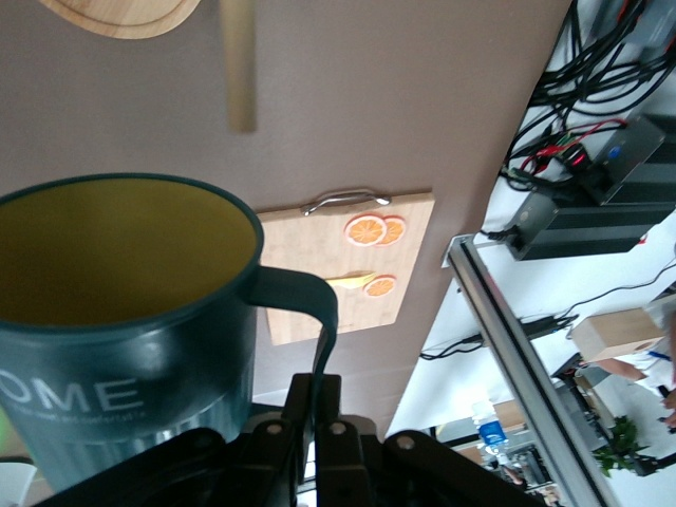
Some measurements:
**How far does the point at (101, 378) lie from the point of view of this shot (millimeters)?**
91

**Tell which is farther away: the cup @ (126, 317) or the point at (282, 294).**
point at (282, 294)

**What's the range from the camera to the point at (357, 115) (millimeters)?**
434

